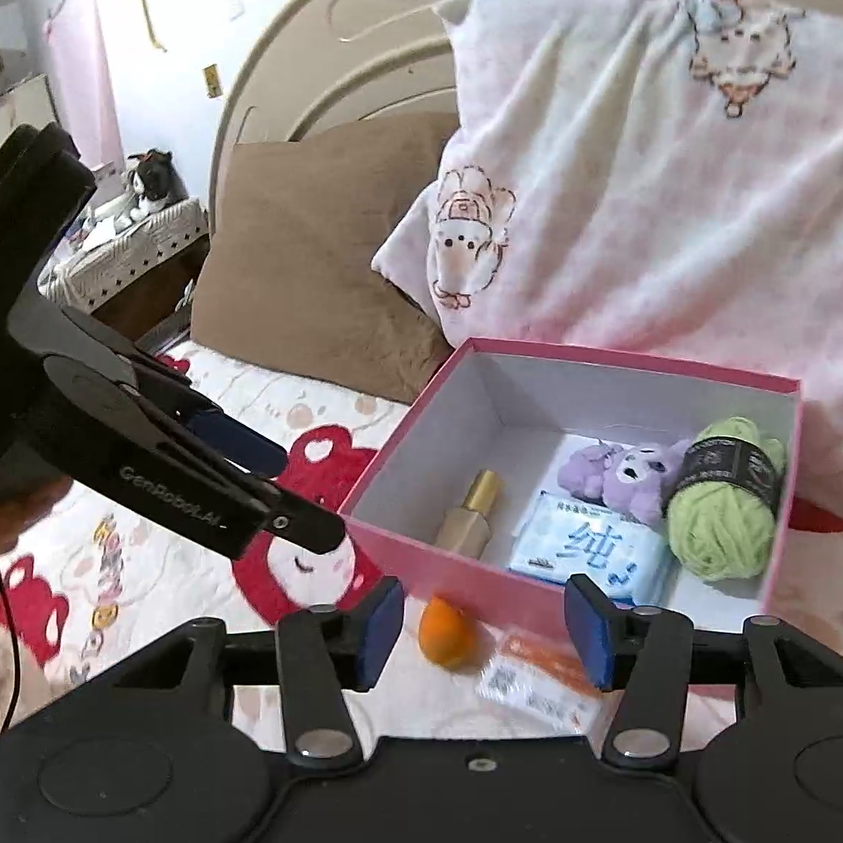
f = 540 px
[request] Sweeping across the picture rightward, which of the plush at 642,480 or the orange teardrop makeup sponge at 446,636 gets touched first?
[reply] The orange teardrop makeup sponge.
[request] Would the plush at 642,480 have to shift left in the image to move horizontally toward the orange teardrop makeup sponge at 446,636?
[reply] Yes.
